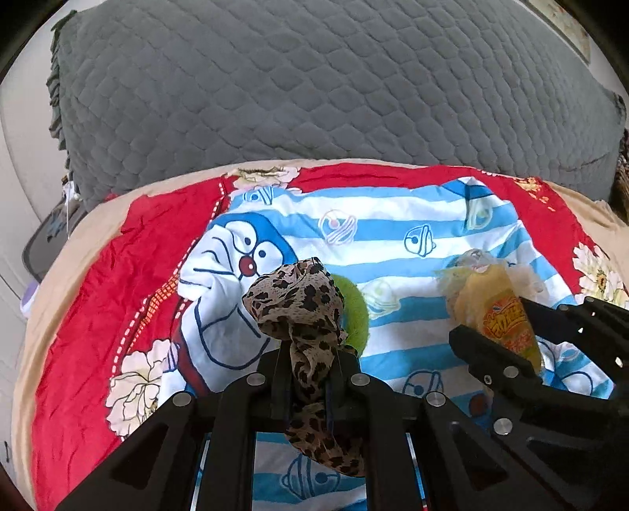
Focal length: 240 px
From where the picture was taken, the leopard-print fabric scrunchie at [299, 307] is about 84 mm away.
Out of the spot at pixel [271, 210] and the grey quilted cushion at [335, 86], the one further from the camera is the grey quilted cushion at [335, 86].
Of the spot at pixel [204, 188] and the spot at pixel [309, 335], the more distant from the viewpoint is the spot at pixel [204, 188].
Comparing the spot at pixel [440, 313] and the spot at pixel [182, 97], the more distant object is the spot at pixel [182, 97].
